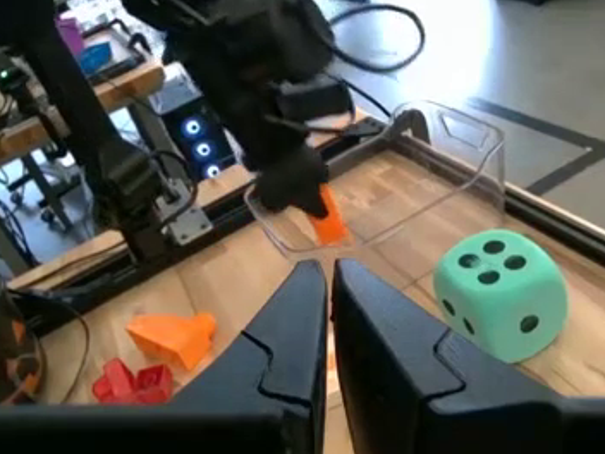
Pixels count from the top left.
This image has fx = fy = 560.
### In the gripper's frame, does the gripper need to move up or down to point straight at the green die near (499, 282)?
Down

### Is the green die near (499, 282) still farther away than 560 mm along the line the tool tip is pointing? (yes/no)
No

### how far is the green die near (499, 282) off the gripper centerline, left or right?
Right by 156 mm

